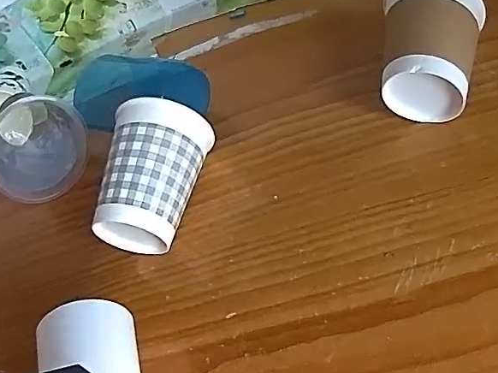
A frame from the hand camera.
Q: how long is the thing, the white cup seen at (x=160, y=145)
Report lengths in mm. Number only.
A: 102
Q: Tell me how far into the scene the brown-sleeved cup seen at (x=435, y=13) sits, measured from the camera. Report lengths in mm. Number only.
A: 295
